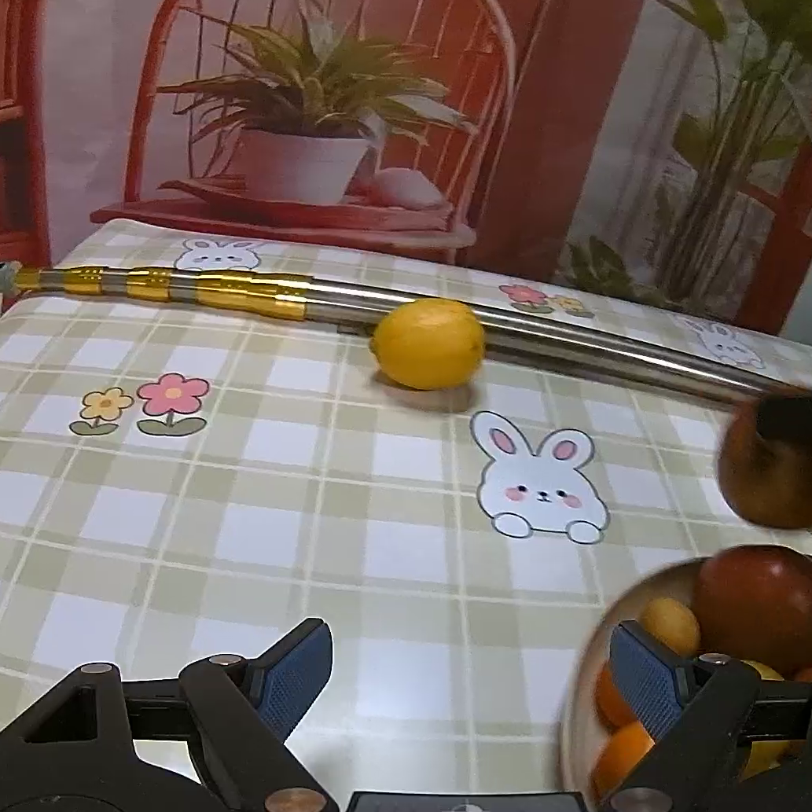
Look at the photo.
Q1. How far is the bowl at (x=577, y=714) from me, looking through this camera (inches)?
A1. The bowl at (x=577, y=714) appears at a camera distance of 7.5 in.

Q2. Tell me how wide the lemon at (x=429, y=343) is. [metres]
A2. The span of the lemon at (x=429, y=343) from edge to edge is 0.064 m.

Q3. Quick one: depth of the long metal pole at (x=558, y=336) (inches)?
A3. The camera sees the long metal pole at (x=558, y=336) at a depth of 15.2 in.

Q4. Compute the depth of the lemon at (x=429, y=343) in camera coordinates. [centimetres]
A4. The lemon at (x=429, y=343) sits 31.2 cm from the camera.

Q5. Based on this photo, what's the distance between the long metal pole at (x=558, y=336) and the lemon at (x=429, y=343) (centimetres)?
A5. The 3D distance between the long metal pole at (x=558, y=336) and the lemon at (x=429, y=343) comes to 11.4 cm.

